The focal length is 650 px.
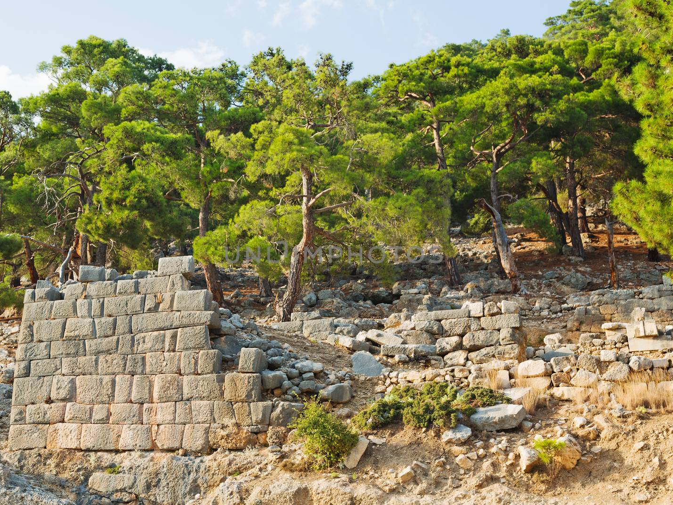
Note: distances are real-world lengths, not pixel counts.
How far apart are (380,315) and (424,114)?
27.9ft

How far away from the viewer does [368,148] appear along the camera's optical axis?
15974 mm

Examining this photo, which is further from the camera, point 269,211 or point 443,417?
point 269,211

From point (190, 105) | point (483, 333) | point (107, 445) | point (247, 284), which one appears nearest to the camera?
point (107, 445)

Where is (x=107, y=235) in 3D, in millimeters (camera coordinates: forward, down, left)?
(17083, -438, 6061)

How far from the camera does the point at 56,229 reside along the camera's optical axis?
19.2 meters

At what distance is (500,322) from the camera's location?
10120 millimetres

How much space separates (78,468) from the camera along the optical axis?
841 centimetres

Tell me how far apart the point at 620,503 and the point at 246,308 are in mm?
13816

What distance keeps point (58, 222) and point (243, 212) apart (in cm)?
624

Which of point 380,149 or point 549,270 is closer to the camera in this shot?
point 380,149

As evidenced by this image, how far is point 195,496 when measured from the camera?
773cm

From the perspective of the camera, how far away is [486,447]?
7528mm

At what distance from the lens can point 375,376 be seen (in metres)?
9.55

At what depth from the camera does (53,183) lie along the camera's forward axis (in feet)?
63.4

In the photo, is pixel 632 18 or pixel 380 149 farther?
pixel 380 149

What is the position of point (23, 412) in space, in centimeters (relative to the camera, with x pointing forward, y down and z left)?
(899, 222, 435)

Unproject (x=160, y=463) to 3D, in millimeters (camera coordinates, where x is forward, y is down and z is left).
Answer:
(8118, 2647, 2208)

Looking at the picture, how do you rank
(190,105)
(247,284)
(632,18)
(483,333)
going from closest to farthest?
(483,333), (632,18), (190,105), (247,284)

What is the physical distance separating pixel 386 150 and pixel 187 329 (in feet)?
28.2

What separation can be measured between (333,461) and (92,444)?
341cm

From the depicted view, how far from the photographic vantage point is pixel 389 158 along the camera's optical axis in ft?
53.2

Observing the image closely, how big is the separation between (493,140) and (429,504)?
1701 cm
